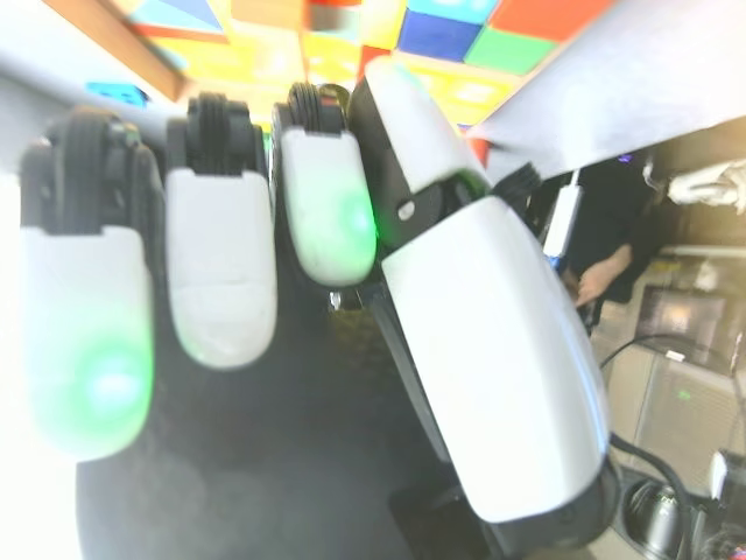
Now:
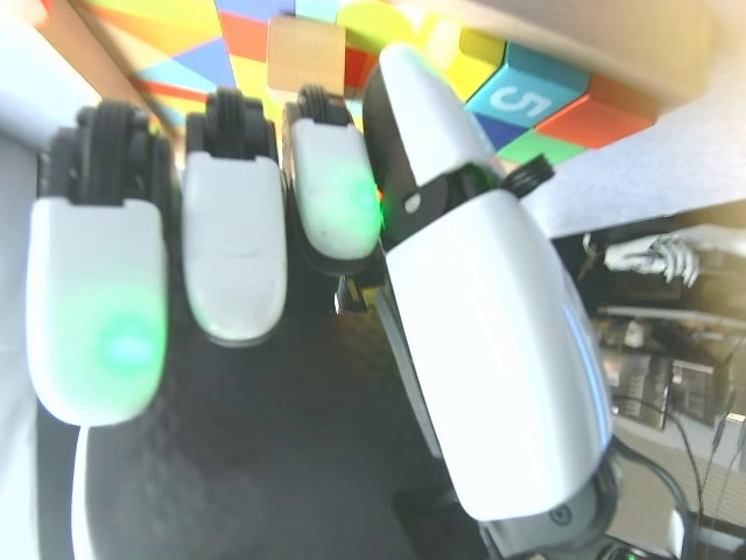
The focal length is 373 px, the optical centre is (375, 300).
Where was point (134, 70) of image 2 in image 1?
[125, 14]
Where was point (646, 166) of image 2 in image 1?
[666, 65]
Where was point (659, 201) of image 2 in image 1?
[694, 109]
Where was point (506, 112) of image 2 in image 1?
[452, 7]
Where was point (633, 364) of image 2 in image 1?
[704, 309]
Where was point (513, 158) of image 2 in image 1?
[486, 62]
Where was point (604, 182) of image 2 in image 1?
[624, 90]
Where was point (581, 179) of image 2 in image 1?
[597, 88]
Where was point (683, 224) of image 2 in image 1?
out of view
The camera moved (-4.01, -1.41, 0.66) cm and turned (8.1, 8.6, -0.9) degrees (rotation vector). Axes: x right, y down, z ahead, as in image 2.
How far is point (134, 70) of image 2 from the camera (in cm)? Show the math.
In image 1: (125, 14)
Lens distortion: too large to triangulate
Estimated depth: about 19.0 cm
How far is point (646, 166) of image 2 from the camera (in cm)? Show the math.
In image 1: (666, 65)
Lens distortion: too large to triangulate
Estimated depth: about 23.2 cm
